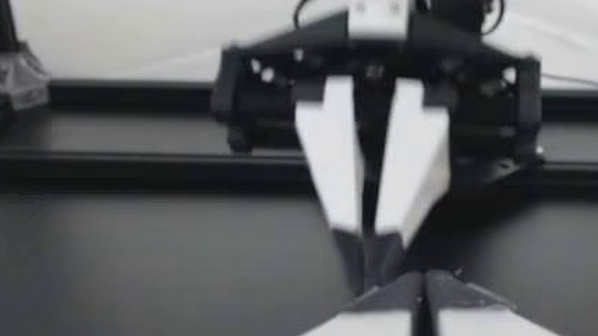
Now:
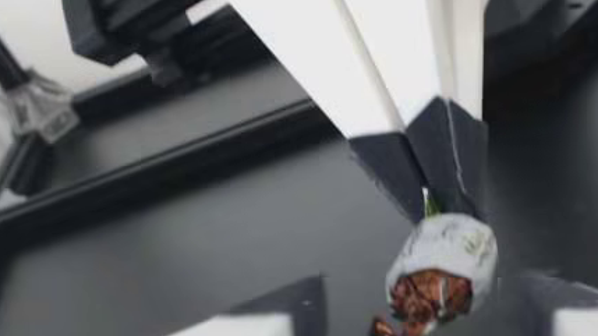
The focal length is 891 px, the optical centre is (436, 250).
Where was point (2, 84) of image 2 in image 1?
out of view
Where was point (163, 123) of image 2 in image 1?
[129, 131]
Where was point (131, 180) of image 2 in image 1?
[91, 166]
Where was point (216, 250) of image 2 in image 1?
[152, 246]
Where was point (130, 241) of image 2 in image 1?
[74, 215]
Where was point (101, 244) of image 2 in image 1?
[45, 208]
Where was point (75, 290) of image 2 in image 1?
[12, 237]
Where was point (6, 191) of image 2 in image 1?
out of view
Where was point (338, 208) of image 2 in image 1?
[268, 249]
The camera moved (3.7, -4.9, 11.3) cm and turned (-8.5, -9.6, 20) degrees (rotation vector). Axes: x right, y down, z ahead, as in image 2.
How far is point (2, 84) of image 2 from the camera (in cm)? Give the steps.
Same point in image 1: out of view, so can't triangulate
Depth ≈ 81.2 cm
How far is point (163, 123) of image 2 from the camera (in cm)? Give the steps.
Same point in image 1: (129, 131)
Lens distortion: small
Without the rotation = (129, 131) rotated by (8.5, 9.6, -20) degrees = (237, 90)
Disparity in x = 237 − 163 = 74 px
Pixels from centre = 237 − 436 = -199 px
Depth = (focal length × move right − pixels from centre × move ahead) / disparity = (891 × 3.7 − (-199) × 11.3) / 74 = (3296.7 − (-2248.7)) / 74 = 5545.4 / 74 = 74.9 cm
